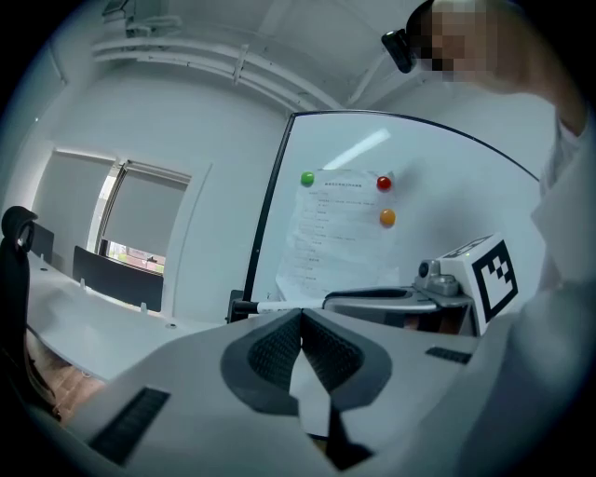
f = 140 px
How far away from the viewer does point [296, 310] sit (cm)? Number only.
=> 10.3
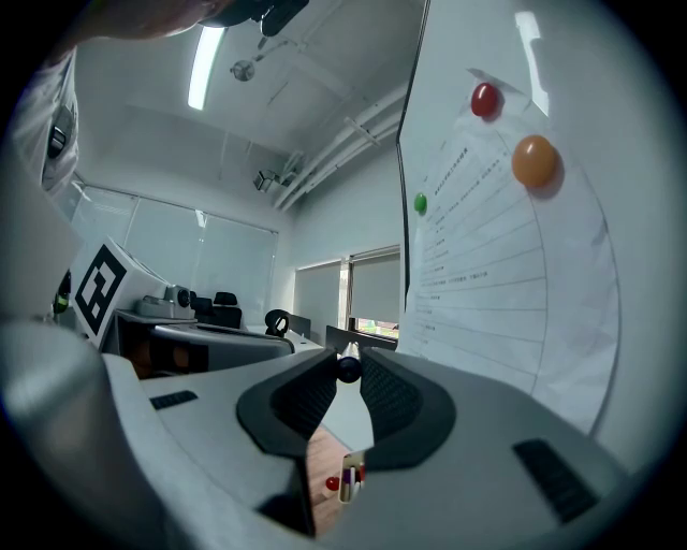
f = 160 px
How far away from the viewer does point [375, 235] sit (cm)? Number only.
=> 150.0
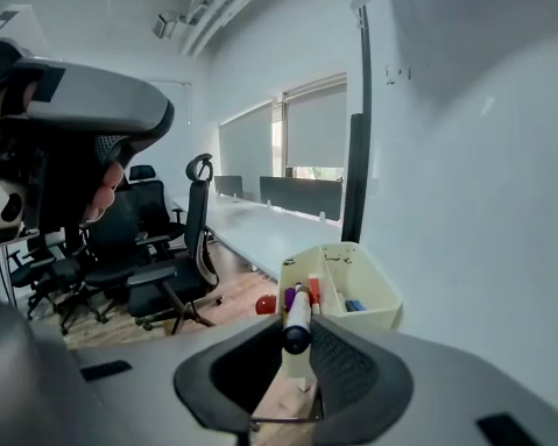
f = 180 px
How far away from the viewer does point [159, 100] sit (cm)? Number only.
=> 7.4
